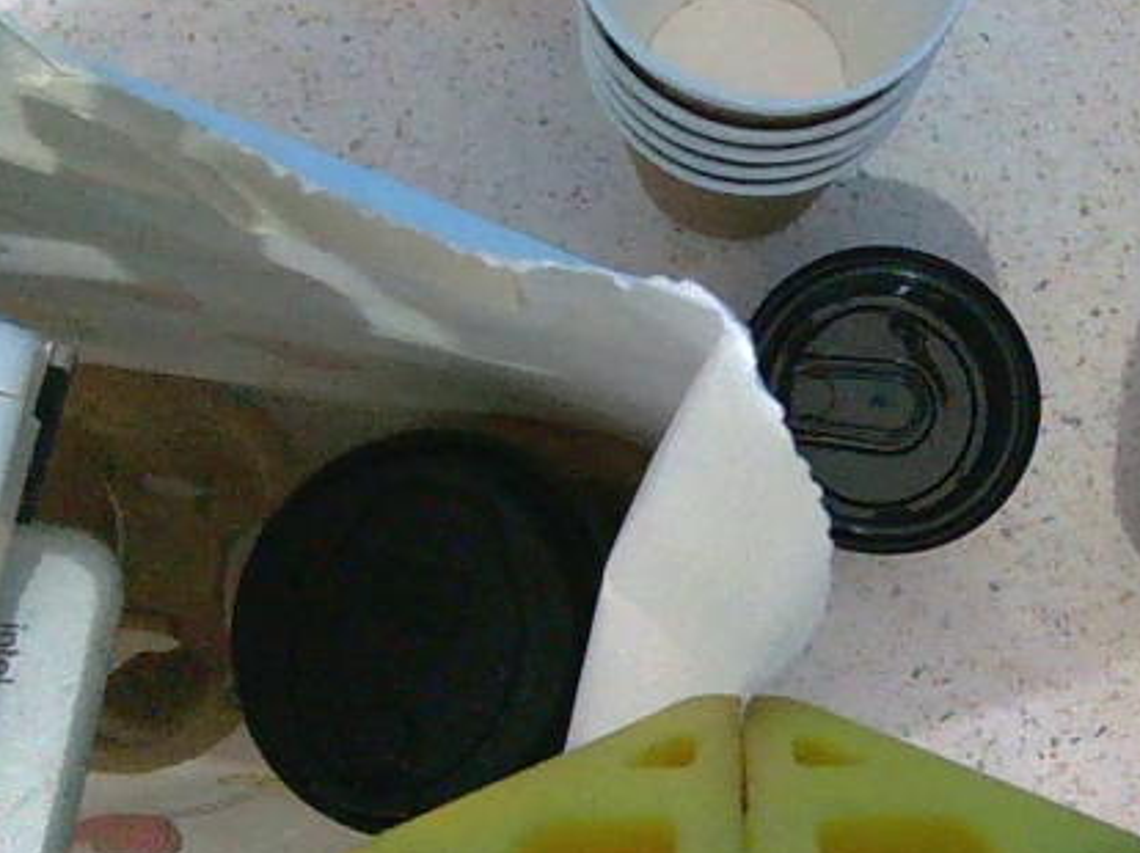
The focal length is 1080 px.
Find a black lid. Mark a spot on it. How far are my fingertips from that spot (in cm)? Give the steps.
Where the fingertips would meet: at (744, 752), depth ~ 9.3 cm
Black lid: at (899, 367), depth ~ 33.0 cm
Forward = object depth - fingertip depth = 33.0 - 9.3 = 23.7 cm
Right of the fingertips ~ 5.1 cm
Down from the fingertips ~ -3.0 cm
Distance = sqrt(forward**2 + right**2 + down**2) = sqrt(23.7**2 + 5.1**2 + (-3.0)**2) = 24.4 cm
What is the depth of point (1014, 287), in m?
0.366
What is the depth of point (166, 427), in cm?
30.2
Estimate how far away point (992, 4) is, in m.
0.387
